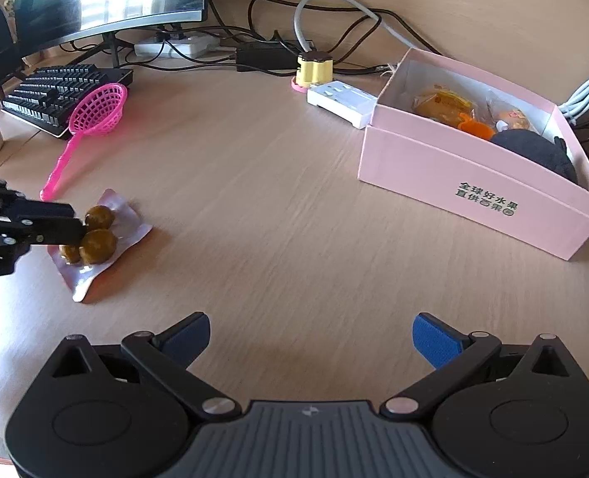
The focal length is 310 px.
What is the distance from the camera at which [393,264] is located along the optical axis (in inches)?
7.58

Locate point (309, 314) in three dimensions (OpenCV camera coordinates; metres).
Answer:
(0.008, 0.043, 0.172)

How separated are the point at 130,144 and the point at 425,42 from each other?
1.255 ft

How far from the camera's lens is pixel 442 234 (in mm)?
208

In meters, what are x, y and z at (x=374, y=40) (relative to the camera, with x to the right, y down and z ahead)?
(0.109, -0.283, 0.367)

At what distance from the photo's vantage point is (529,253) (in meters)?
0.196

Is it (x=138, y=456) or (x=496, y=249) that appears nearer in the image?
(x=138, y=456)

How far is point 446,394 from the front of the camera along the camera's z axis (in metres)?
0.059

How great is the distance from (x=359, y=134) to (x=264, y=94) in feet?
0.439

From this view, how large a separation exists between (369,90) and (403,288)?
10.94 inches

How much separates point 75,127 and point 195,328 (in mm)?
332

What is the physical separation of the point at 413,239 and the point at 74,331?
0.239 metres

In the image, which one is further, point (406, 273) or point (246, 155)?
point (246, 155)

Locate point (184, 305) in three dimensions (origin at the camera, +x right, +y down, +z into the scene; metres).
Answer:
(-0.066, 0.039, 0.176)

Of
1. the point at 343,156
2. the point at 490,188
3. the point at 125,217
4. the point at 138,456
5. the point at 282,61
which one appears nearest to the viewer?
the point at 138,456

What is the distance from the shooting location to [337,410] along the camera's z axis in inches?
2.24

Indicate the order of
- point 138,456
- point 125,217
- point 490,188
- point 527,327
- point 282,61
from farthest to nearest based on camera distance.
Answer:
point 282,61 > point 125,217 > point 490,188 > point 527,327 > point 138,456

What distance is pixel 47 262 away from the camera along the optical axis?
194mm

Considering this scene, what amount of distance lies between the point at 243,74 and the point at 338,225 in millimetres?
299

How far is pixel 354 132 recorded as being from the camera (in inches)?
11.35

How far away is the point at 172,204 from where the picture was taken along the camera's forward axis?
0.229 meters

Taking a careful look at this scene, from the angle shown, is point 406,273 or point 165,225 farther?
point 165,225

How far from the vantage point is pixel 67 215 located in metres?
0.180
